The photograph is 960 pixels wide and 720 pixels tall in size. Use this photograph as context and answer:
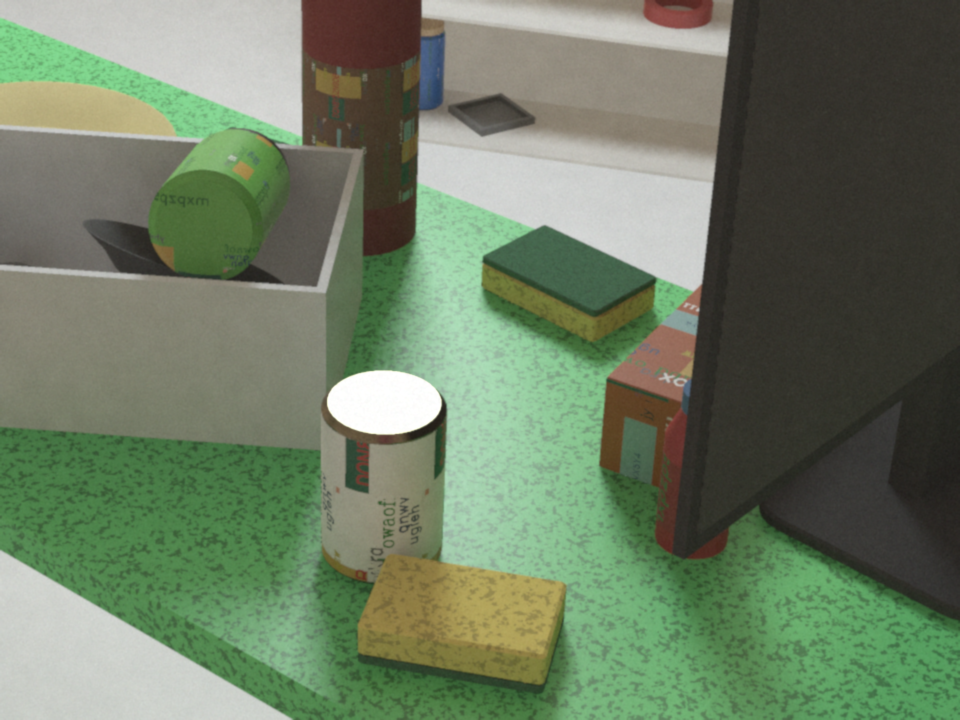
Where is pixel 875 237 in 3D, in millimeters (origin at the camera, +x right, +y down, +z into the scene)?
(210, -65, 1111)

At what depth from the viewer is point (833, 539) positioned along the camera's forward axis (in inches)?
51.02

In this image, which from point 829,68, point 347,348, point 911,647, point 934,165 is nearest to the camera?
point 829,68

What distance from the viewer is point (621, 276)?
1526mm

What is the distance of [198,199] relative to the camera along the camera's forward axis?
52.20 inches

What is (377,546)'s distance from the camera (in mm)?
1236

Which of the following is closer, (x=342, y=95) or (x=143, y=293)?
(x=143, y=293)

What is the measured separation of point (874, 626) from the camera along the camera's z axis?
48.89 inches

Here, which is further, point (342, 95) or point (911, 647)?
point (342, 95)

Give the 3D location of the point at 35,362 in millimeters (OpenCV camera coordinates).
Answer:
(-287, 2, 1352)

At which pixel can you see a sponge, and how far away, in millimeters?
[568,282], 1515 millimeters

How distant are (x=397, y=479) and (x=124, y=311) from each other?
234 millimetres

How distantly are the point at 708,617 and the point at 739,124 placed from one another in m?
0.387

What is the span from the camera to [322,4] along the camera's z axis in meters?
1.490

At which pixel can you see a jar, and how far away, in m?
(220, 204), 1.326 m

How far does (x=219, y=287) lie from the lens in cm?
131.2

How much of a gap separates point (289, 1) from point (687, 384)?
2.756m

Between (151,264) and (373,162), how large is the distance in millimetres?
248

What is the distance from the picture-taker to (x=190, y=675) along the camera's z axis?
2294mm
